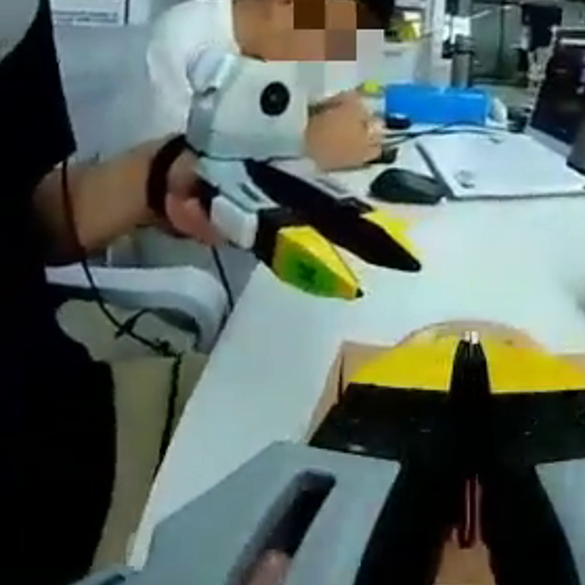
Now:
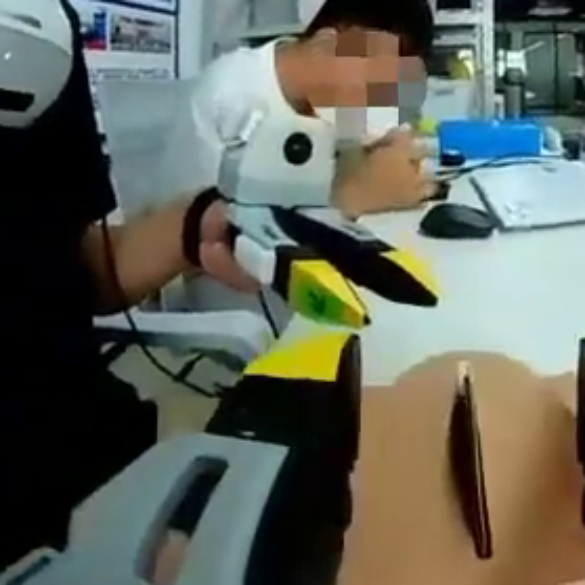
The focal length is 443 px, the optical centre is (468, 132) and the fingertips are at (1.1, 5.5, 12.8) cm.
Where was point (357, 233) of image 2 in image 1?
[337, 192]
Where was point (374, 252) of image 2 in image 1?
[357, 214]
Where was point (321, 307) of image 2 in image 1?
[311, 277]
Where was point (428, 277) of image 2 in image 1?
[409, 244]
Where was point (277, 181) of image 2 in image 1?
[252, 132]
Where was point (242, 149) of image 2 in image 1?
[214, 98]
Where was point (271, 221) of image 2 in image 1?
[248, 179]
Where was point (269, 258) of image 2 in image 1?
[251, 223]
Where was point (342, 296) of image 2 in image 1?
[333, 267]
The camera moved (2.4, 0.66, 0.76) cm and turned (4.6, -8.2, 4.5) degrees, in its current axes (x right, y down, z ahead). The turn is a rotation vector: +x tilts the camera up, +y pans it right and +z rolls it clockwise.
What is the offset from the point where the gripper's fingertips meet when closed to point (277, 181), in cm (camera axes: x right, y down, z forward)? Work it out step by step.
Same point in image 1: (252, 132)
Lens distortion: too large to triangulate
Estimated depth ~ 28.2 cm
Right of the camera ~ -13.1 cm
Down from the camera ~ 3.3 cm
From the fingertips = (right, down, depth) - fingertips = (-13.1, 3.3, 28.2) - (1.1, 5.5, 12.8) = (-14.2, -2.2, 15.4) cm
If I closed now, would that point be between the fingertips? no
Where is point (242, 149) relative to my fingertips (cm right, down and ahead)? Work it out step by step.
Same point in image 1: (214, 98)
Lens distortion: too large to triangulate
Estimated depth ~ 26.9 cm
Right of the camera ~ -15.2 cm
Down from the camera ~ 1.2 cm
From the fingertips = (right, down, depth) - fingertips = (-15.2, 1.2, 26.9) - (1.1, 5.5, 12.8) = (-16.3, -4.3, 14.1) cm
If I closed now, would that point be between the fingertips? no
